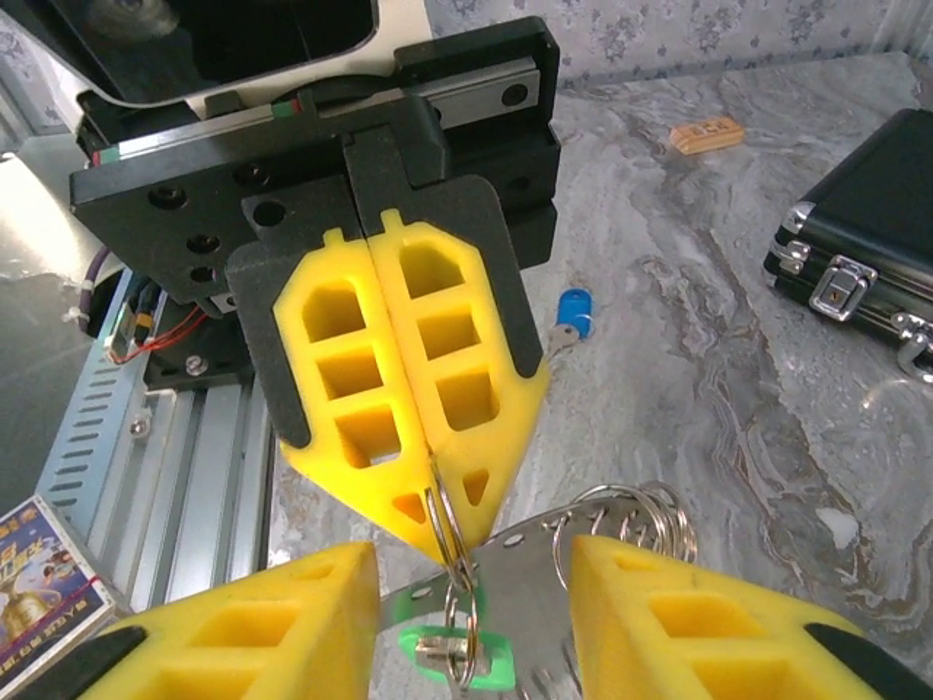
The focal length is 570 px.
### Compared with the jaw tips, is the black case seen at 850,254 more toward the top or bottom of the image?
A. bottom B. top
B

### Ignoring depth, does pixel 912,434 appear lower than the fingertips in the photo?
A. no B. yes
A

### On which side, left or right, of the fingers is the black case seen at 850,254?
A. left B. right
B

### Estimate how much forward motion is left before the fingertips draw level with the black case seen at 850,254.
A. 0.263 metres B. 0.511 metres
A

